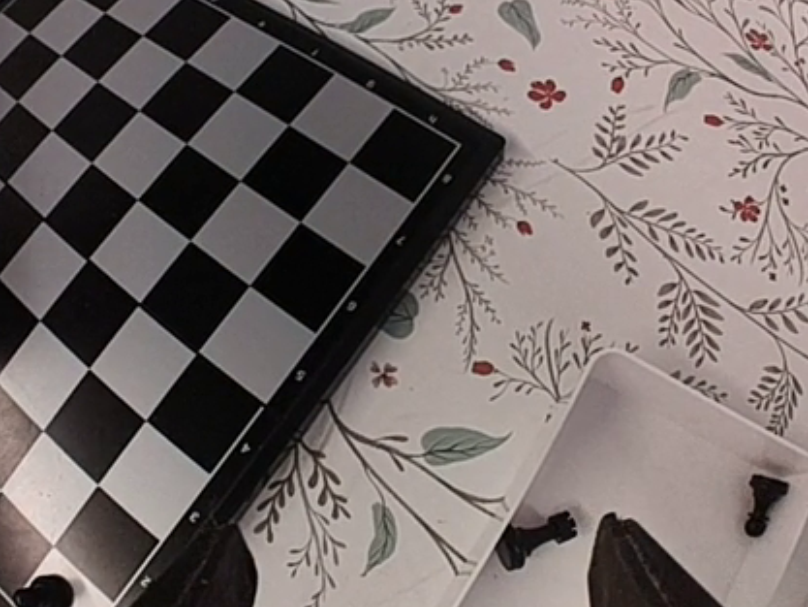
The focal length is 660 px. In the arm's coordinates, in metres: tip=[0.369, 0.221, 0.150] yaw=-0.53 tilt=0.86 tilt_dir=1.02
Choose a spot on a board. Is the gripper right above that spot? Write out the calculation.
Board: at (130, 229)
Going straight down, the gripper lands at: (409, 526)
Error right in the picture ≈ -0.110 m
Error up in the picture ≈ 0.112 m
Picture right, in the arm's axes = (cos(yaw), sin(yaw)) = (cos(-0.53), sin(-0.53)) = (0.863, -0.506)
Picture up, in the arm's axes = (-sin(yaw), cos(yaw)) = (0.506, 0.863)
Move = error right * picture right + error up * picture up = -0.110 * (0.863, -0.506) + 0.112 * (0.506, 0.863) = (-0.038, 0.152) m
Goal = tip + move = (0.369, 0.221) + (-0.038, 0.152) = (0.331, 0.373) m
Length of the move = sqrt((-0.038)^2 + 0.152^2) = 0.157 m
Lined up (within 0.02 m)? 0.157 >= 0.02, so no
